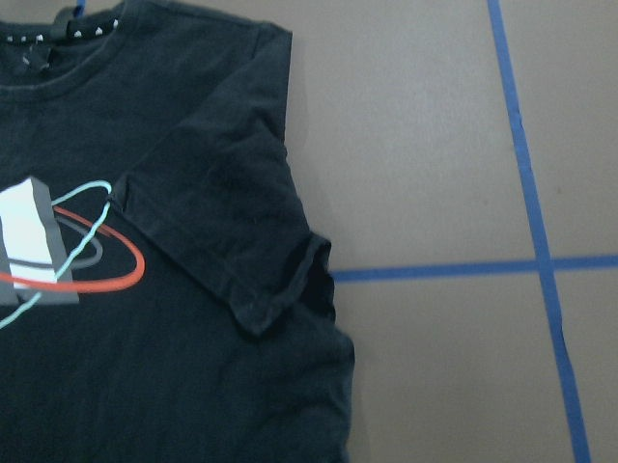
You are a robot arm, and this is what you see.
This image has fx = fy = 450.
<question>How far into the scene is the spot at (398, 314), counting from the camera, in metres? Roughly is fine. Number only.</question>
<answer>0.32</answer>
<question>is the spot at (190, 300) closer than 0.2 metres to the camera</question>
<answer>No.</answer>
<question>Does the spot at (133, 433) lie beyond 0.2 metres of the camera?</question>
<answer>Yes.</answer>
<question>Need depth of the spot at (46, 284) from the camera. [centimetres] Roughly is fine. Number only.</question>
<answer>35</answer>
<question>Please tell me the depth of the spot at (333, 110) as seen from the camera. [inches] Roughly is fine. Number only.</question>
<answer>15</answer>
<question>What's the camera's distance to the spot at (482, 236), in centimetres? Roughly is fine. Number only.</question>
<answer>33</answer>
